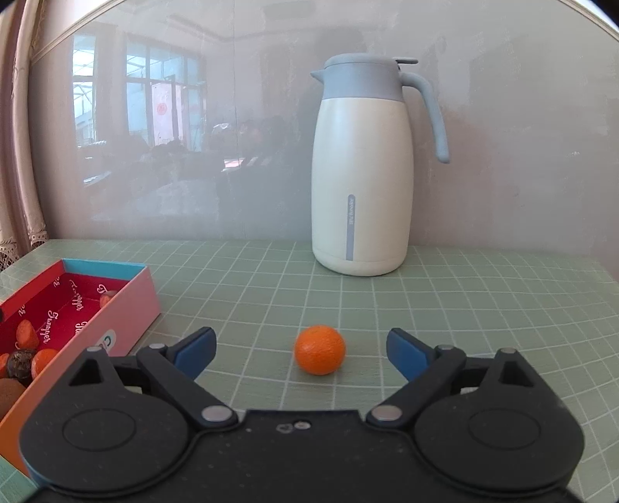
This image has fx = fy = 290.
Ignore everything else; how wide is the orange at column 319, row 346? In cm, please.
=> approximately 3.9 centimeters
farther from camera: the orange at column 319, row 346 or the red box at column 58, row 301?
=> the red box
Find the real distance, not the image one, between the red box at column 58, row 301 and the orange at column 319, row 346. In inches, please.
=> approximately 13.4 inches
